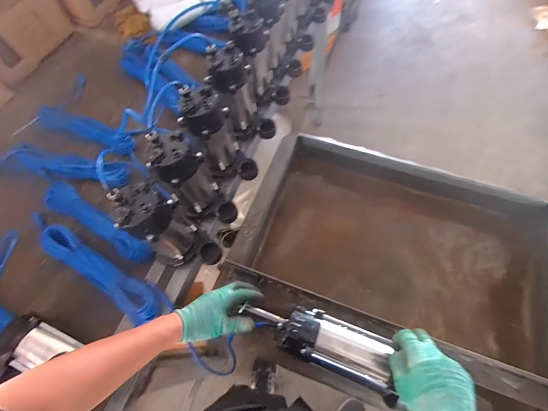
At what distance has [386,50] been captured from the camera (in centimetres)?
207.0

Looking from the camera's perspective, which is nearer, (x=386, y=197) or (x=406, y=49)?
(x=386, y=197)

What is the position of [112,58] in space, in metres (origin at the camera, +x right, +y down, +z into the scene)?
(-0.674, -0.614, 1.178)

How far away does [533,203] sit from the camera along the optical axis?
0.718m

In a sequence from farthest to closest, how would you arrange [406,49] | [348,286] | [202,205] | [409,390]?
[406,49] → [348,286] → [202,205] → [409,390]

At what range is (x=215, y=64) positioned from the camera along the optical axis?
2.126 feet

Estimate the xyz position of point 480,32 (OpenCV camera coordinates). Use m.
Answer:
(1.416, -1.188, 1.930)

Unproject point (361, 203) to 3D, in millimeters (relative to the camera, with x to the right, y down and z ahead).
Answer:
(251, -5, 814)

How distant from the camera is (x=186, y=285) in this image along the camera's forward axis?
0.683m

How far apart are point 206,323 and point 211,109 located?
16.64 inches

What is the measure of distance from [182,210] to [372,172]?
1.756 feet

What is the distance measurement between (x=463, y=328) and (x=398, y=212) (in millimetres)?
320

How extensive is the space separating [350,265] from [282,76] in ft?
2.056

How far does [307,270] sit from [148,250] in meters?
0.428

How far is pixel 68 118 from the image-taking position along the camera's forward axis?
946mm

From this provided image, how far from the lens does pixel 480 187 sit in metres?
0.747

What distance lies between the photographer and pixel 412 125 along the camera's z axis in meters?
1.651

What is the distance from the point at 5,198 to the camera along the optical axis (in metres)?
0.914

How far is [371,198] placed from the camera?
0.807 meters

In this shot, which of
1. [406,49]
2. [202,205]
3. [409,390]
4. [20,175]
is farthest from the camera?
[406,49]

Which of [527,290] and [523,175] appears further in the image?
[523,175]

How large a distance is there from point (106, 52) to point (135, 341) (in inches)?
47.19

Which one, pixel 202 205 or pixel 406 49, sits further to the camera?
pixel 406 49
